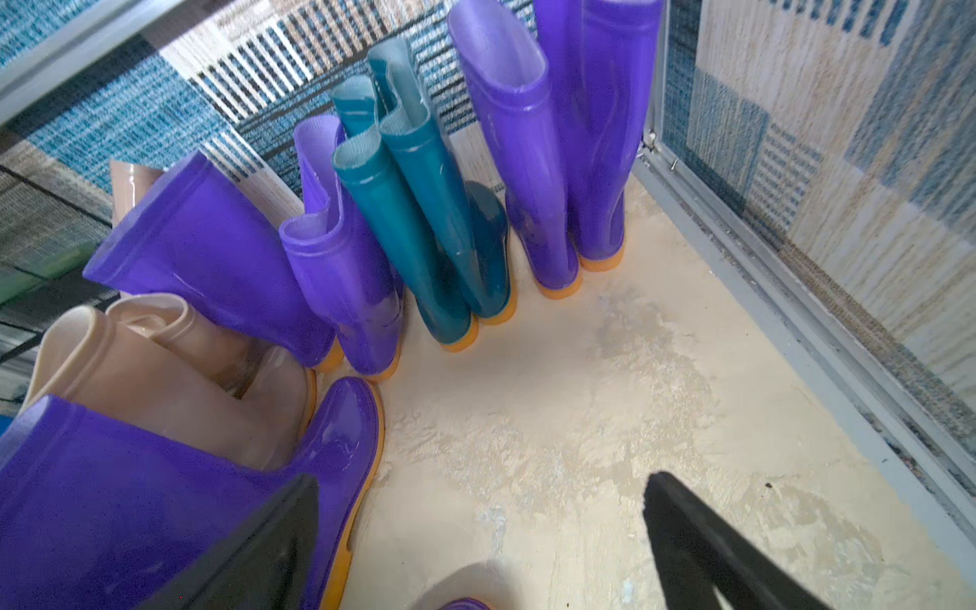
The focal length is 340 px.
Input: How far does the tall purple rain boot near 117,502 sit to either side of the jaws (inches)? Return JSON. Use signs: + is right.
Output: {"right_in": -9.0}
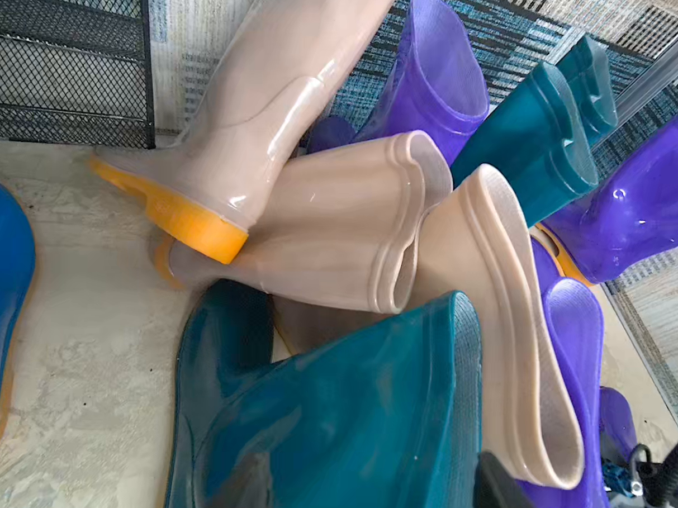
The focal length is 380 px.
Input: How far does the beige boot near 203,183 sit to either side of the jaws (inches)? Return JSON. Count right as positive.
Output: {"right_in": -5.0}
